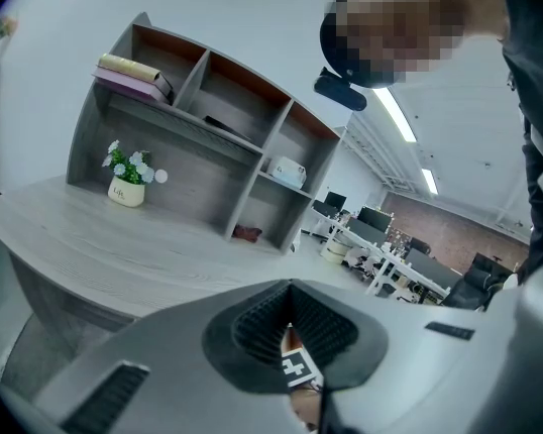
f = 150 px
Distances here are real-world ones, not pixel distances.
| the spot at pixel x=372, y=265 to the spot at pixel x=407, y=238 straight line | 0.79 meters |
| the spot at pixel x=224, y=260 to the spot at pixel x=405, y=87 dist | 2.62 meters |
| distance camera to the spot at pixel x=405, y=87 | 1.11 meters |
| viewer distance to the spot at pixel x=386, y=113 | 1.80 meters |
| the spot at pixel x=196, y=139 vs the spot at pixel x=372, y=265 nearer | the spot at pixel x=196, y=139 |
| the spot at pixel x=224, y=260 z-depth | 0.42 meters |
